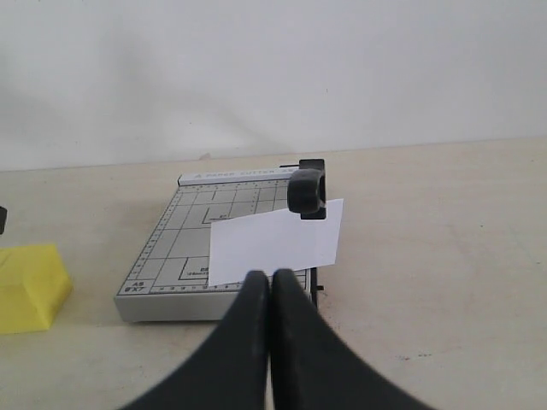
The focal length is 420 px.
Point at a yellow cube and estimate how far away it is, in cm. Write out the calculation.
Pixel: (35, 281)
Opposite edges: (35, 245), (35, 330)
Size in pixels = 330 - 245 = 85 px
Physical size: about 8.1 cm
Distance = focal length * physical size / size in pixels = 420 * 8.1 / 85 = 40.0 cm
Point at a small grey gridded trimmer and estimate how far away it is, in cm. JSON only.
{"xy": [164, 288], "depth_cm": 38.5}
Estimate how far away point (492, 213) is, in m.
0.486
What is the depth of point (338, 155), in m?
0.678
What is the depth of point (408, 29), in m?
0.581
